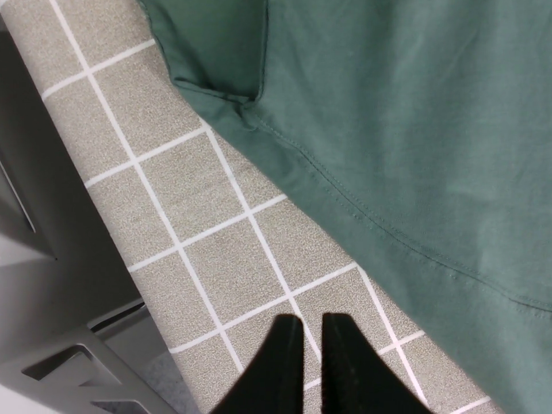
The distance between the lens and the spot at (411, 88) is 257 mm.
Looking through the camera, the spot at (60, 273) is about 506 mm away.
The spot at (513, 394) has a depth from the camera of 269 mm.
